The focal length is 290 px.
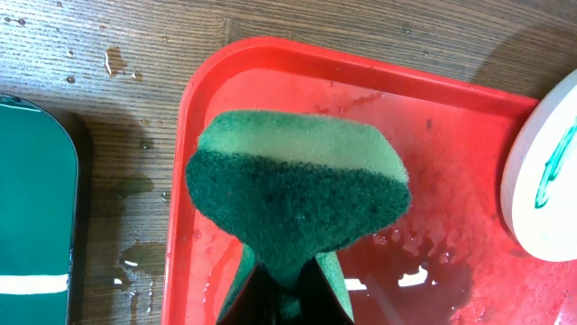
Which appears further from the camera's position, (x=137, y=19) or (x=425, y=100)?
(x=425, y=100)

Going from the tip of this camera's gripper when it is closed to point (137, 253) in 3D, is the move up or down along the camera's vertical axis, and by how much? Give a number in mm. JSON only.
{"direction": "down", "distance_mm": 20}

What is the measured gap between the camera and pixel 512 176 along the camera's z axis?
22.5cm

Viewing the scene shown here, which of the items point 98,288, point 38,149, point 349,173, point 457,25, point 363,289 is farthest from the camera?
point 363,289

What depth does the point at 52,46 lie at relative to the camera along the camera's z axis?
0.143 meters

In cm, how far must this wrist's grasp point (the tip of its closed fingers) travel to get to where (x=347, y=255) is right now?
13.2

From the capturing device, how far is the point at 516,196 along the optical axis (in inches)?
9.04

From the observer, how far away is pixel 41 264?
0.159 meters

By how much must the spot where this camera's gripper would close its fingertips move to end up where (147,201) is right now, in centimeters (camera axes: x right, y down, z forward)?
(-8.2, -1.1, 7.5)

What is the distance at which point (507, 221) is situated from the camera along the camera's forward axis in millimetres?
246

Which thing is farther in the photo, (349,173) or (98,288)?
(98,288)

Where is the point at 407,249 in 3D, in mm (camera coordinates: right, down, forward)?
(92, 68, 230)

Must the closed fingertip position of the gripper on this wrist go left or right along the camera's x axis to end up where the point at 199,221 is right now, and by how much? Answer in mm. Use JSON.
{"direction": "left", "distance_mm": 54}

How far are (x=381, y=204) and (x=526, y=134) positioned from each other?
0.718ft

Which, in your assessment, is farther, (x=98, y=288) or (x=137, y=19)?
(x=98, y=288)

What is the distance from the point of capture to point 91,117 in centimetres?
15.4

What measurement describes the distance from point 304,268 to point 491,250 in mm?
256

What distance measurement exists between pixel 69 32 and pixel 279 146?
0.143 m

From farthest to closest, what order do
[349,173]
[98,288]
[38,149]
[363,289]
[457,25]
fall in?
1. [363,289]
2. [457,25]
3. [98,288]
4. [38,149]
5. [349,173]

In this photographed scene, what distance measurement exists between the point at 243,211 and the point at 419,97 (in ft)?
0.567

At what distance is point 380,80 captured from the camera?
18.3 cm

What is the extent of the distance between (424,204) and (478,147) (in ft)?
0.205

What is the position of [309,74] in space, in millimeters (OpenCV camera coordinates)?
(12, -53, 176)

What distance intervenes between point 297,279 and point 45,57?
0.162 meters

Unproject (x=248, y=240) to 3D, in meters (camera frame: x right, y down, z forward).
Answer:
(-0.010, 0.019, 0.074)

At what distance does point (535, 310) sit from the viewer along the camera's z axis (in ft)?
0.981

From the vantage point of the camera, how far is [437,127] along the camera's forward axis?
212mm
